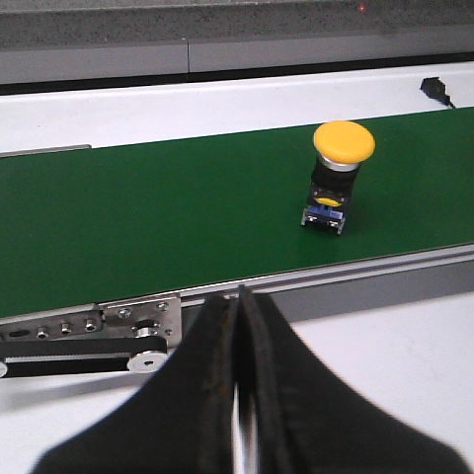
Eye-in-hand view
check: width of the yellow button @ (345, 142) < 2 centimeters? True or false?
false
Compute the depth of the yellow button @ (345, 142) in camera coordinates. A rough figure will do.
~30 centimeters
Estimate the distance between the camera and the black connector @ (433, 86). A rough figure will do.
~58 centimeters
